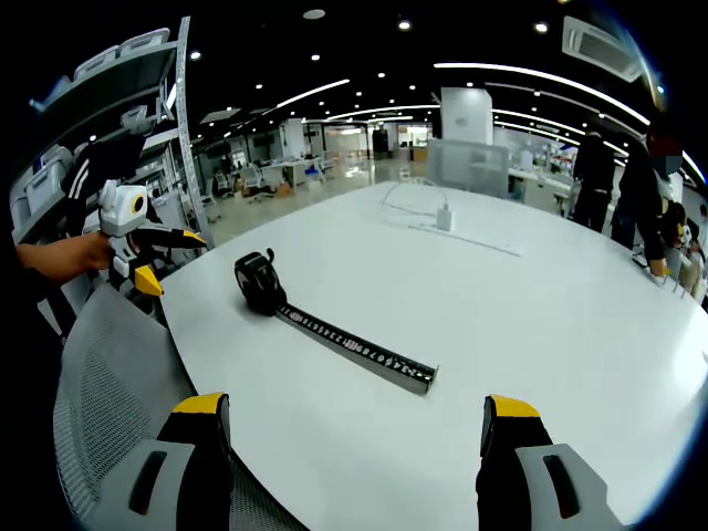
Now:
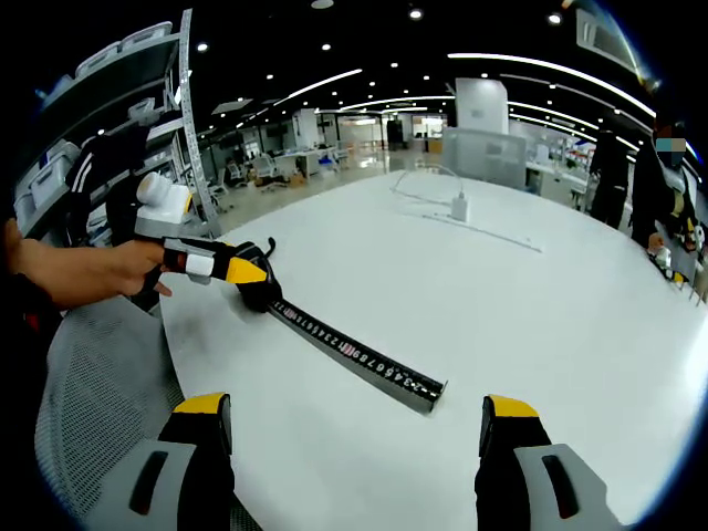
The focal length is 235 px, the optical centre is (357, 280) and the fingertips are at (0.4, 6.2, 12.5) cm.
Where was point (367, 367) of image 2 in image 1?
[369, 359]
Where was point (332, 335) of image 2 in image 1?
[336, 334]
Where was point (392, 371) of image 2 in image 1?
[391, 360]
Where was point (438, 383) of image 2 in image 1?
[431, 368]
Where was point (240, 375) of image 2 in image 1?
[246, 374]
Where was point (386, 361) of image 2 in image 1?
[385, 352]
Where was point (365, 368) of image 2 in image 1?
[368, 360]
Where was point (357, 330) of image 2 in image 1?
[358, 328]
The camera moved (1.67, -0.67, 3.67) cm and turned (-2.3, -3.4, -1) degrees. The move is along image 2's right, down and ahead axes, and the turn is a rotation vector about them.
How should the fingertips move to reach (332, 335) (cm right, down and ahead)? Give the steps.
Same point in image 1: (336, 334)
Lens distortion: small
Corrected for the turn = (336, 334) rotated by (2.3, 3.4, 1) degrees = (349, 324)
Shift in x = 349 - 332 = 17 px
Pixels from centre = 349 - 357 = -8 px
Depth = (focal length * move right - pixels from centre * move ahead) / shift = (235 * 1.67 - (-8) * 3.67) / 17 = (392.45 - (-29.36)) / 17 = 421.81 / 17 = 24.8 cm
Right of the camera = (x - centre x) * depth / focal length = (332 - 357) * 24.8 / 235 = -2.6 cm
Down from the camera = (y - centre y) * depth / focal length = (335 - 280) * 24.8 / 235 = 5.8 cm
From the fingertips = (right, down, depth) - fingertips = (-2.6, 5.8, 24.8) - (0.4, 6.2, 12.5) = (-3.0, -0.4, 12.3) cm
Between the fingers? no
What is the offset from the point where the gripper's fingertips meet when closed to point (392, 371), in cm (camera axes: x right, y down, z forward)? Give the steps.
Same point in image 1: (391, 360)
Lens distortion: small
Corrected for the turn = (391, 360) rotated by (2.3, 3.4, 1) degrees = (404, 351)
Shift in y = 351 - 371 = -20 px
Pixels from centre = 351 - 280 = 71 px
Depth = (focal length * move down - pixels from centre * move ahead) / shift = (235 * (-0.67) - 71 * 3.67) / (-20) = (-157.45 - 260.57) / (-20) = -418.02 / (-20) = 20.9 cm
Right of the camera: about 3.3 cm
Down from the camera: about 8.5 cm
From the fingertips = (right, down, depth) - fingertips = (3.3, 8.5, 20.9) - (0.4, 6.2, 12.5) = (2.9, 2.3, 8.4) cm
Between the fingers? no
